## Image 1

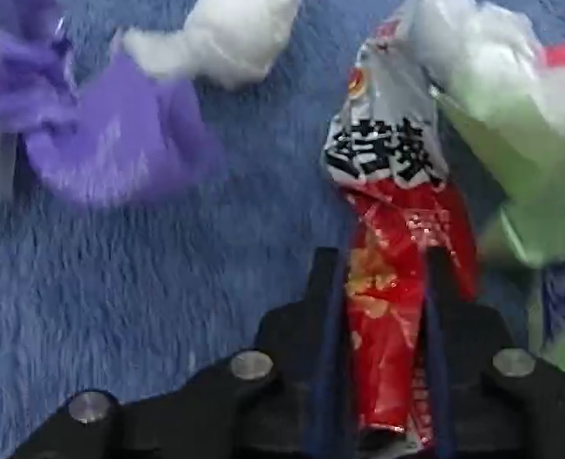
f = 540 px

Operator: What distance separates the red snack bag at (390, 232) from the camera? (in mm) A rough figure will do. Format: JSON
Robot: {"answer_mm": 113}
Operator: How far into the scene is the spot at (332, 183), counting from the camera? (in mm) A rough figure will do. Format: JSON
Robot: {"answer_mm": 144}
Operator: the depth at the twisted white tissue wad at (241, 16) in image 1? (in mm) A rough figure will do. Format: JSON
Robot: {"answer_mm": 129}
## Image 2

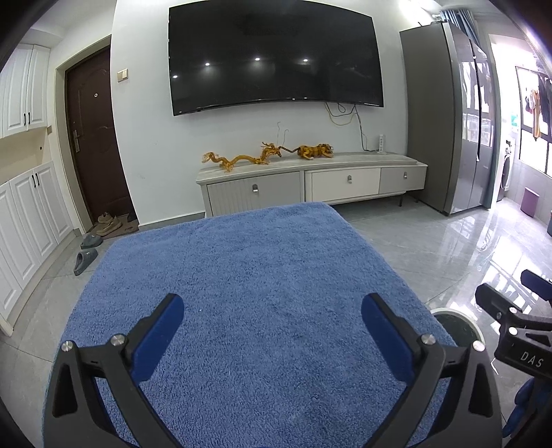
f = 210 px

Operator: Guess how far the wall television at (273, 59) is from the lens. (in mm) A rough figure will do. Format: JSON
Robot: {"answer_mm": 1032}
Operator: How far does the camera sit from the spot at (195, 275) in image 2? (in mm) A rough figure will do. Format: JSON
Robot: {"answer_mm": 334}
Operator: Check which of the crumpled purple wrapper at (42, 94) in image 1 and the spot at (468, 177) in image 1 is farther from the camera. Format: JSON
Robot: {"answer": "spot at (468, 177) in image 1"}
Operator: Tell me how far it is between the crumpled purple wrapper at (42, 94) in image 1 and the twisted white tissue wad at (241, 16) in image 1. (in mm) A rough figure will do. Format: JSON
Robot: {"answer_mm": 55}
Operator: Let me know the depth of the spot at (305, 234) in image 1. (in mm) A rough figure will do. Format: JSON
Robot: {"answer_mm": 136}
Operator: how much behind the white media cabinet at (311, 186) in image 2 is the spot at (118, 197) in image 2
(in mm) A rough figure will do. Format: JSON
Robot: {"answer_mm": 490}
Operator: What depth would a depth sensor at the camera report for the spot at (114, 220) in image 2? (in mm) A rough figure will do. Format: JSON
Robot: {"answer_mm": 1682}
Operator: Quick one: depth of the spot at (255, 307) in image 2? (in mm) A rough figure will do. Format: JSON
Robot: {"answer_mm": 271}
